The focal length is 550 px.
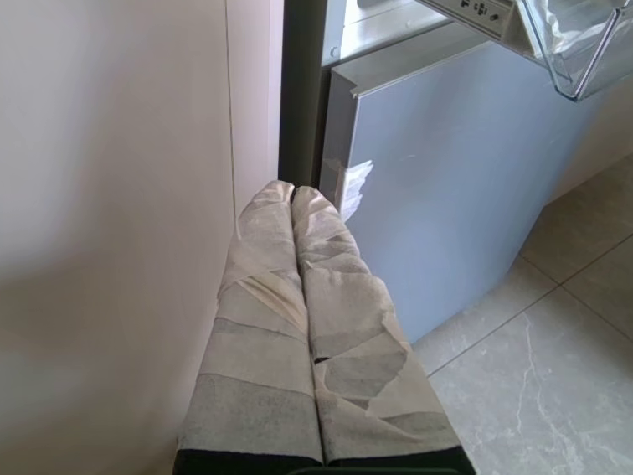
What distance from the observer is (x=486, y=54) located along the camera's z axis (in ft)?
2.19

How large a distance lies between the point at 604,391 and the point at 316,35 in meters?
1.05

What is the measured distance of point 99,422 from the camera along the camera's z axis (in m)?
0.81

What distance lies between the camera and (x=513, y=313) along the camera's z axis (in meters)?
1.35

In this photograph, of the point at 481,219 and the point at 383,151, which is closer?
the point at 383,151

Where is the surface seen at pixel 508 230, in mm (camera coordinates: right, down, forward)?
(366, -14, 1132)

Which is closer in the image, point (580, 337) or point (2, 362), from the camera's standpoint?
point (2, 362)

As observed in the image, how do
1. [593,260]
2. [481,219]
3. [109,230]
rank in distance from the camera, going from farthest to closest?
[593,260] > [481,219] > [109,230]

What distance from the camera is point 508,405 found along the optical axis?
3.953ft

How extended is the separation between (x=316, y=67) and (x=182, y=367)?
515mm

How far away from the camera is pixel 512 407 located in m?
1.20

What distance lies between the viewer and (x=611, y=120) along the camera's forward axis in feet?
4.54

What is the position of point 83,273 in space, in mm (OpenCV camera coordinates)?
(-262, 40, 587)

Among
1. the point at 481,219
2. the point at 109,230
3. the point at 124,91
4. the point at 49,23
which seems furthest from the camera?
the point at 481,219

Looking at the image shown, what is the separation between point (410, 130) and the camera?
0.67m

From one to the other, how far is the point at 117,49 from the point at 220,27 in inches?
4.02

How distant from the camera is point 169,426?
96.4 centimetres

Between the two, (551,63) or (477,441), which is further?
(477,441)

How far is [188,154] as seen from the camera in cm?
57.7

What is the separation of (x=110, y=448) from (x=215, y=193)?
0.52m

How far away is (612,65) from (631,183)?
1.35 meters

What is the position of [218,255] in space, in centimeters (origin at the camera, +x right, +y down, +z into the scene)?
(-13.4, 2.4, 72.4)

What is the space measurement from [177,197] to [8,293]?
0.675 feet
